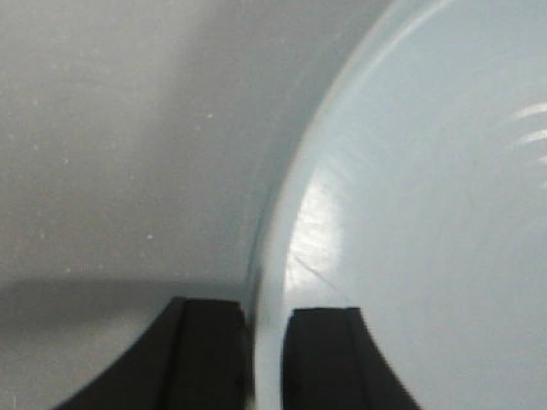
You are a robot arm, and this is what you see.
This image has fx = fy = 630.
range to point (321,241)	14.3 cm.
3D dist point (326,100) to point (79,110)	5.2 cm.
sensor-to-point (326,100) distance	13.9 cm.
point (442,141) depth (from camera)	15.0 cm.
